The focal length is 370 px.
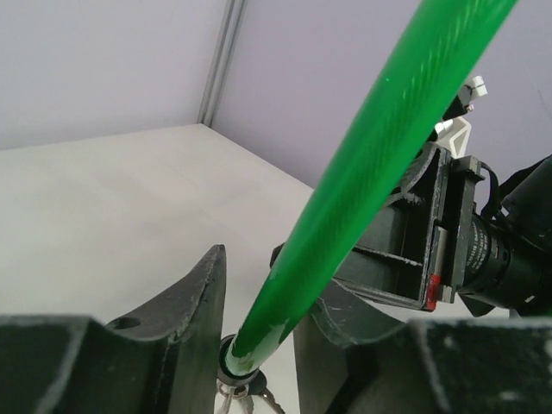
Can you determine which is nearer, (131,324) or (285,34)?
(131,324)

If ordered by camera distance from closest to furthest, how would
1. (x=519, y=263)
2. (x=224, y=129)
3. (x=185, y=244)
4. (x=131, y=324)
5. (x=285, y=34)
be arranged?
(x=131, y=324) → (x=519, y=263) → (x=185, y=244) → (x=285, y=34) → (x=224, y=129)

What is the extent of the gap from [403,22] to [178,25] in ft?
1.324

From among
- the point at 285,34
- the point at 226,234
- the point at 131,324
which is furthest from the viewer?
the point at 285,34

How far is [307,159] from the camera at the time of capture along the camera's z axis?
80.3cm

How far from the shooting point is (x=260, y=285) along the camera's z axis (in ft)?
1.521

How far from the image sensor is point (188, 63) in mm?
754

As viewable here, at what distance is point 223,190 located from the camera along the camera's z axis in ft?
2.080

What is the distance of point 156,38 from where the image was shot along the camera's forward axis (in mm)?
657

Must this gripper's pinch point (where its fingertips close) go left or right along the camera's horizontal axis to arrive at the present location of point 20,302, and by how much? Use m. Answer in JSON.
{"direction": "left", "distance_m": 0.227}

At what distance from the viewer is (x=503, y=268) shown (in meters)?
0.253

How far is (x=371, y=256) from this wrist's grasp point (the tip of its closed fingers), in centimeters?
8.9

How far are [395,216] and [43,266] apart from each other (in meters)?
0.348

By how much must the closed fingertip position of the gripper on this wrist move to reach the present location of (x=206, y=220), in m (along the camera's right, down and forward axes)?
(-0.095, 0.002, 0.391)

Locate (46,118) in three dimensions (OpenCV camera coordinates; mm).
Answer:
(-358, -138, 561)

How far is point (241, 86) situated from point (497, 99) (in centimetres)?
49.7

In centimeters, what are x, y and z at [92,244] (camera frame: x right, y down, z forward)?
(-21.3, 4.3, 42.1)

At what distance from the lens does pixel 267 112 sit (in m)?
0.817

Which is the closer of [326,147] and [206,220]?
[206,220]

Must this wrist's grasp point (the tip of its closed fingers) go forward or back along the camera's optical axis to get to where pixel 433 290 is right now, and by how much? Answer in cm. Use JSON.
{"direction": "forward", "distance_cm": 6.4}

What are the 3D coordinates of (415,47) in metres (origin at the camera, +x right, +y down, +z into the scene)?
(0.022, -0.025, 0.059)

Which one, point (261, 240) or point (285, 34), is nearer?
point (261, 240)

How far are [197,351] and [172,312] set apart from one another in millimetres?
13

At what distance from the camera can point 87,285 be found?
37.0 cm

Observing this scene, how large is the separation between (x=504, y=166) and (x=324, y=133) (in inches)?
12.85

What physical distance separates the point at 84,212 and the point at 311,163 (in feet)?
1.557

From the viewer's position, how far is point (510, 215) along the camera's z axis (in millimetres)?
258
